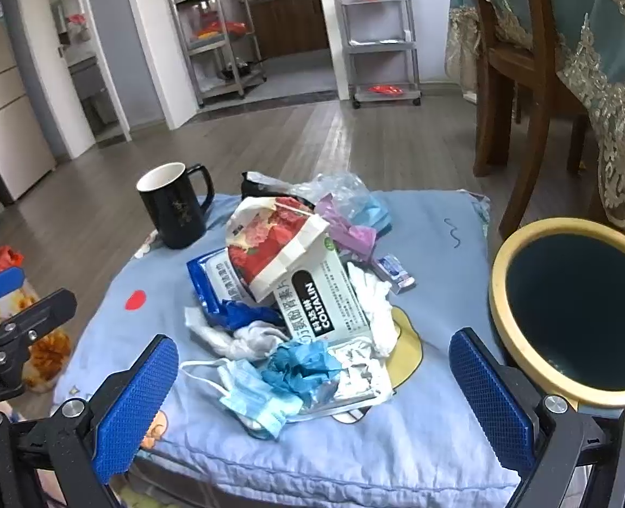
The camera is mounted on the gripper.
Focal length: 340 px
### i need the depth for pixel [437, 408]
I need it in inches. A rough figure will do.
around 10 in

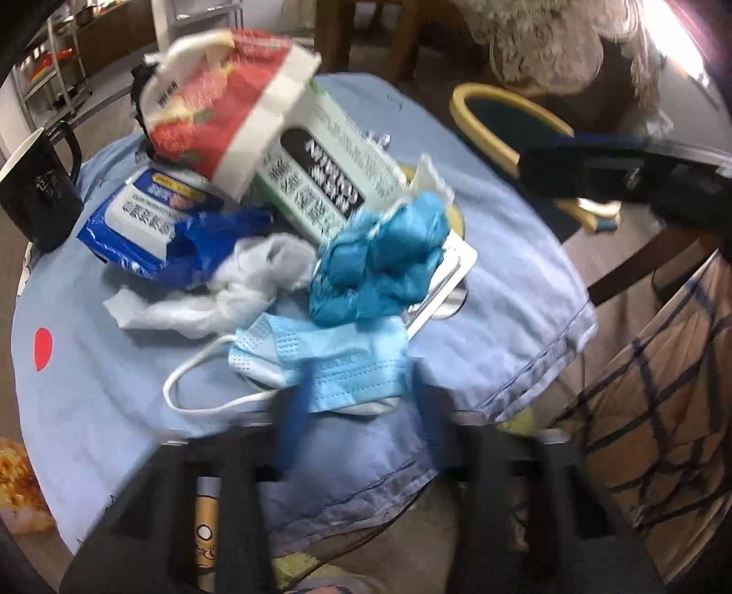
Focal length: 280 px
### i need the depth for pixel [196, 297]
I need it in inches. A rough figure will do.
around 5 in

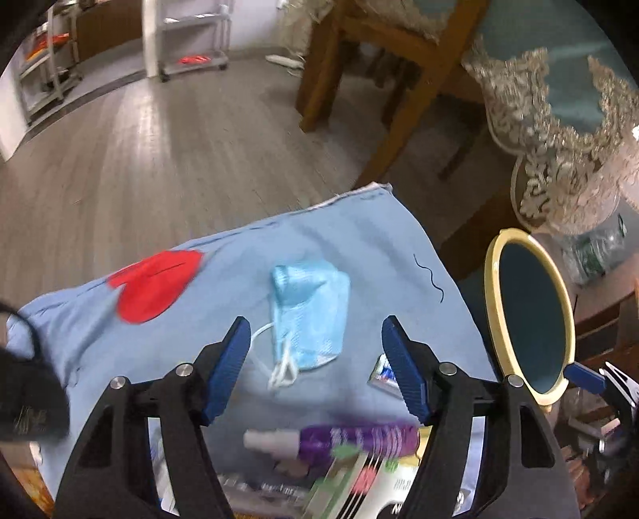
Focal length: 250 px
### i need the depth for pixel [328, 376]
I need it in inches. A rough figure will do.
around 7 in

